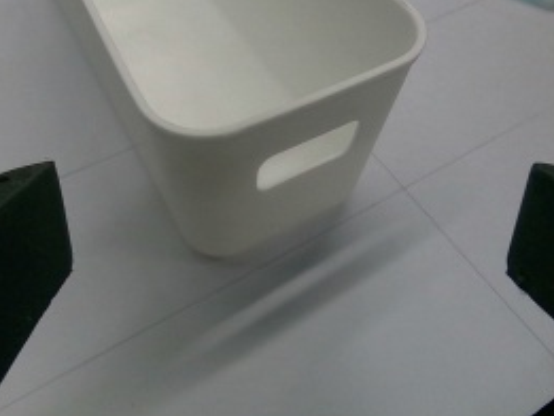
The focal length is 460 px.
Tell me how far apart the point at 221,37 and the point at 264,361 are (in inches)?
7.71

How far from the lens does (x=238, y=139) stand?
0.130 meters

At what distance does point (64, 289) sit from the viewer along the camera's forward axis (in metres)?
0.197

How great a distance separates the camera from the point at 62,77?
0.264 meters

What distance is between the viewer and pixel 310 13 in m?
0.208

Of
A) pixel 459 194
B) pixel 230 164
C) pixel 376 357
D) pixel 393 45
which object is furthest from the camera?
pixel 459 194

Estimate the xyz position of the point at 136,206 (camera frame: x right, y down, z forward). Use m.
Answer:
(-0.068, -0.001, 0.221)

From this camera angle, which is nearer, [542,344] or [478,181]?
[542,344]

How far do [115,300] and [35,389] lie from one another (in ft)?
0.150

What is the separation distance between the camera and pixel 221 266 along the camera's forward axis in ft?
0.679

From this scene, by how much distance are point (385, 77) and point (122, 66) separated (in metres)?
0.081

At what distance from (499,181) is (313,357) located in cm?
13.4

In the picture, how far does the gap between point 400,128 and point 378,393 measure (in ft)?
0.460

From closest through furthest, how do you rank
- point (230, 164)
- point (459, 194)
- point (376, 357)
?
point (230, 164), point (376, 357), point (459, 194)

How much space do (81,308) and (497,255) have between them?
18.9cm

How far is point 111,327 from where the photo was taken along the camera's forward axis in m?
0.190

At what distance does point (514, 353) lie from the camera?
193 millimetres

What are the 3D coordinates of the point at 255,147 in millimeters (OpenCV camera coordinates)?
(-6, -18, 137)

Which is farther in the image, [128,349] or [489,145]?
[489,145]

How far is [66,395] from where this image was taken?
0.175 metres

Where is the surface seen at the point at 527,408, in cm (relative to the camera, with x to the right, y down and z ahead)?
(9.8, 7.9, 18.2)

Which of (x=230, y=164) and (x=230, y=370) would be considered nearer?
(x=230, y=164)

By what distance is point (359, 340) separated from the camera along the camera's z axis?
7.59 inches
